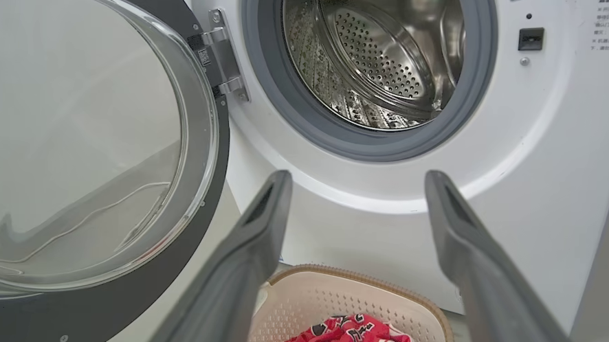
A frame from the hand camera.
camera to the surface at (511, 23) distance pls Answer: Approximately 0.312 metres.
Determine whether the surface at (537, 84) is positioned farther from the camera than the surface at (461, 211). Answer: Yep.
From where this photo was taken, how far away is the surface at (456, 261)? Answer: Approximately 0.082 metres.
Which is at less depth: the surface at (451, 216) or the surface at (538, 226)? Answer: The surface at (451, 216).
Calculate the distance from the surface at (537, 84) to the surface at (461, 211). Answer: Approximately 0.328 metres.
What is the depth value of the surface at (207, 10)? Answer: Approximately 0.518 metres.
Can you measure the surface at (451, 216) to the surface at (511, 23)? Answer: Approximately 0.325 metres.
